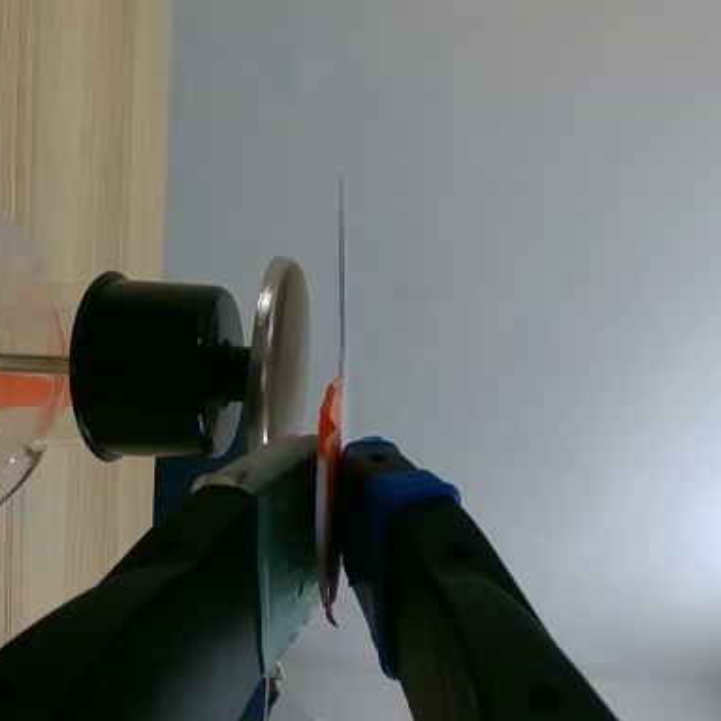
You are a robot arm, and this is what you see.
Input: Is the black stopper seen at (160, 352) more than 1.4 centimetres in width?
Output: yes
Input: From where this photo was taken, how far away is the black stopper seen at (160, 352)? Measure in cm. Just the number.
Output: 13.9
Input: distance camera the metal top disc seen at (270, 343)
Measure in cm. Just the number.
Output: 13.7
